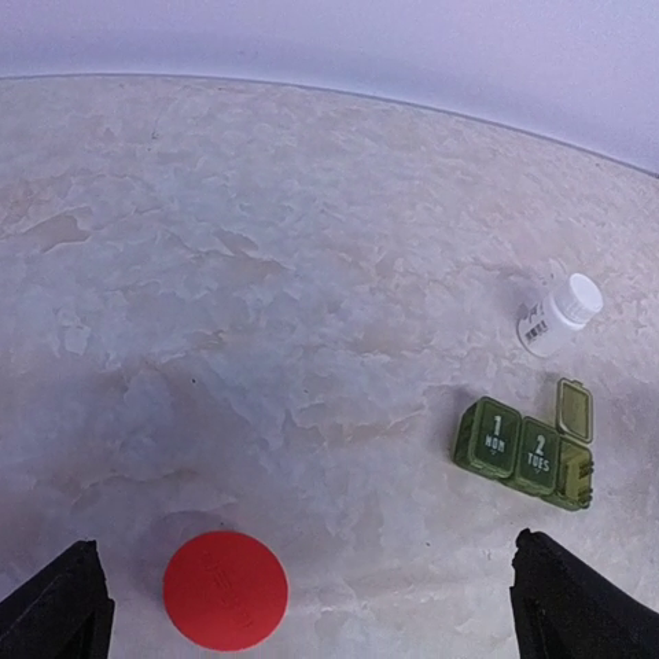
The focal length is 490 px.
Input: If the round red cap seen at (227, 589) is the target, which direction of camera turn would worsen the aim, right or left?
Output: right
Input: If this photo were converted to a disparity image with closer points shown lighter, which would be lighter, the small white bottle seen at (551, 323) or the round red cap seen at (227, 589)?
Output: the round red cap
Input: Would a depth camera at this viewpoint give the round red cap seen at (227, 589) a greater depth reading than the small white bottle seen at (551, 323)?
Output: no
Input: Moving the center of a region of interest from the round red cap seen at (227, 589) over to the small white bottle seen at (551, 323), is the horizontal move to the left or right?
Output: right
